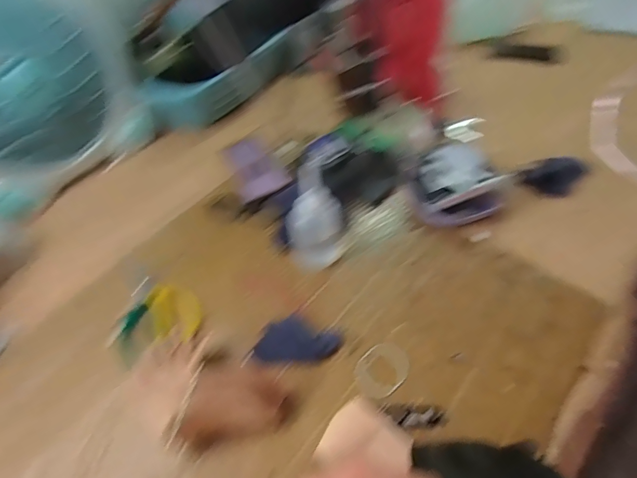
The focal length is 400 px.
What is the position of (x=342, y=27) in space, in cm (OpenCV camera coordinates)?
(4.0, -34.6, 66.4)

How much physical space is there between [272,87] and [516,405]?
2.081 feet

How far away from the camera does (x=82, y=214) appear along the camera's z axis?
27.96 inches

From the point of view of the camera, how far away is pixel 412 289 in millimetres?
563

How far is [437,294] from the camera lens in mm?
557

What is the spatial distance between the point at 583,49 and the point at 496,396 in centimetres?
106.1

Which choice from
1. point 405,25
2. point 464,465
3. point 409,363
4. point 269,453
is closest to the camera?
point 464,465

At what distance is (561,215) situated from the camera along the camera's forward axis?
633 millimetres

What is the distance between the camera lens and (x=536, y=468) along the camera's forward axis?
330 mm

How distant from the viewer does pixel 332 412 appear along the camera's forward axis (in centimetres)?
47.0

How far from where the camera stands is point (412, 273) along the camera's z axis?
0.58m

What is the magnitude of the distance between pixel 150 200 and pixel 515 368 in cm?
65.2

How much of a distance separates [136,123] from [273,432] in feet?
2.01

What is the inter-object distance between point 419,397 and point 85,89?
0.74m

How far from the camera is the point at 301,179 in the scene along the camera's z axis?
0.51m

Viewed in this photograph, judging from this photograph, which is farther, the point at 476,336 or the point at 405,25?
the point at 405,25

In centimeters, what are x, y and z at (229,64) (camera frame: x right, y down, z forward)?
(-15.3, -30.2, 70.0)

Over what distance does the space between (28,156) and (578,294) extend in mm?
885

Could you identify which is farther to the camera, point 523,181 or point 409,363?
point 523,181

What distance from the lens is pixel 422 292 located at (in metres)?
0.56

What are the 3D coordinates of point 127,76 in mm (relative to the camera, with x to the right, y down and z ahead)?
(-352, -300, 746)

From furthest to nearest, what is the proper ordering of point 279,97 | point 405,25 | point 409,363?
point 405,25, point 279,97, point 409,363
